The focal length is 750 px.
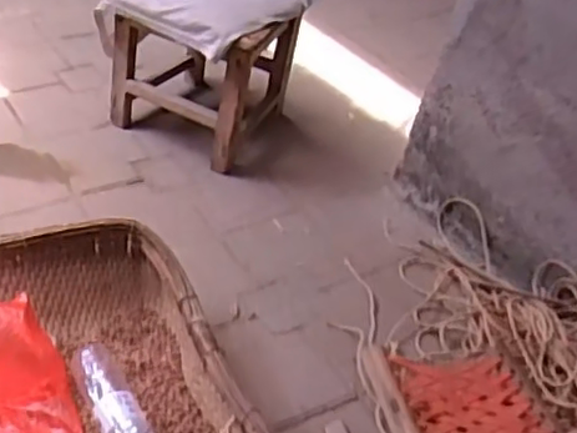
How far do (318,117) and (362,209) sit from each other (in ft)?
1.406

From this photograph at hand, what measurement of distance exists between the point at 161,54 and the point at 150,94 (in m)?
0.400

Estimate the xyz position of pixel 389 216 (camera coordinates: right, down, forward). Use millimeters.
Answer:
(215, 0, 1733)

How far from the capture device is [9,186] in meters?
1.466

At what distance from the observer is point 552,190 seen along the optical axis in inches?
57.00

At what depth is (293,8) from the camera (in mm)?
1623

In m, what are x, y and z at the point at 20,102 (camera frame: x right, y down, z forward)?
(-0.639, -0.272, 1.720)

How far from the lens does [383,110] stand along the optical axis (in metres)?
2.060

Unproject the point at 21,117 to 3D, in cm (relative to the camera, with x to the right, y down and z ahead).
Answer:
(-61.7, -22.9, 167.0)

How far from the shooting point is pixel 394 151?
1.959 m

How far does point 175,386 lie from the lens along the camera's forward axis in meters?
1.117

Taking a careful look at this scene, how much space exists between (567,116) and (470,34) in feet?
0.788

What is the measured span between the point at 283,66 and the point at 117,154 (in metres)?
0.462

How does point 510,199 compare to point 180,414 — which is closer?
point 180,414

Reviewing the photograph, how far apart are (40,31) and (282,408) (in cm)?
135.3

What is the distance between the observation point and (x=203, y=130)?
165.1cm

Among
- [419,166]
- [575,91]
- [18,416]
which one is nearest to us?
[18,416]

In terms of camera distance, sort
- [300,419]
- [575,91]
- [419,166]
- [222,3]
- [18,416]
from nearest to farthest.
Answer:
[18,416] < [300,419] < [575,91] < [222,3] < [419,166]

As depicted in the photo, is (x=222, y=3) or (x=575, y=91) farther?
(x=222, y=3)

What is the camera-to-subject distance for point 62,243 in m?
1.156

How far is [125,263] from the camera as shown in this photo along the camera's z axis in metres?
1.205

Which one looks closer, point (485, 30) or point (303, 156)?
point (485, 30)

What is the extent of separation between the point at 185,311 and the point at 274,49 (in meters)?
0.849
